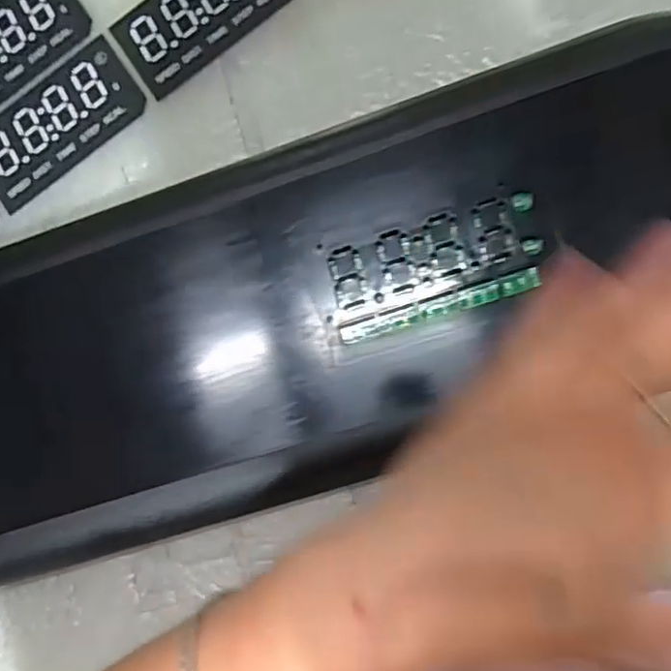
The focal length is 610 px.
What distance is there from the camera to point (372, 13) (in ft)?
0.974

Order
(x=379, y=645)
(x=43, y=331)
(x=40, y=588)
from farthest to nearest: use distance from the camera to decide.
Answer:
(x=43, y=331) > (x=40, y=588) > (x=379, y=645)

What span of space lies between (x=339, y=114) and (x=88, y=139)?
12.8cm

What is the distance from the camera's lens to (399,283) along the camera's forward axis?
23.5cm

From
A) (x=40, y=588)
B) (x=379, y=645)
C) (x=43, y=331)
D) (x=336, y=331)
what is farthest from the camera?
(x=43, y=331)

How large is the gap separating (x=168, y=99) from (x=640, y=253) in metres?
0.229

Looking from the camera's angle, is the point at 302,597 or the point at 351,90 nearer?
the point at 302,597

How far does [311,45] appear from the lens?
0.985 feet

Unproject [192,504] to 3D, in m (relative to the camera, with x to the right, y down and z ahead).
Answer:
(-0.056, 0.066, 0.234)

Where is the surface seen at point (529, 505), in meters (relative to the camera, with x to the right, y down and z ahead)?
(0.057, 0.050, 0.178)

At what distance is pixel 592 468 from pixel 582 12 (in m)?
0.215

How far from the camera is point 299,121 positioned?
299mm

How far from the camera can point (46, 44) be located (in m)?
0.318

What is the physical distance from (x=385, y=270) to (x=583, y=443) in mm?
94

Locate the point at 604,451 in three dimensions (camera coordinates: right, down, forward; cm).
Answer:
(7.9, 3.4, 18.1)

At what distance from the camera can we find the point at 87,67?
31.3 cm

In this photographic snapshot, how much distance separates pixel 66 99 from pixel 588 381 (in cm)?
28.3

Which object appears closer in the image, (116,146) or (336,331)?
(336,331)

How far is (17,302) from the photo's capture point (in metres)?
0.352

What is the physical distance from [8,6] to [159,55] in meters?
0.090

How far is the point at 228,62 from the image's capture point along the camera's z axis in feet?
1.004

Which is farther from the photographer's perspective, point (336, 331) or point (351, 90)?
point (351, 90)

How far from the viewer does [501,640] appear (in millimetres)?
169
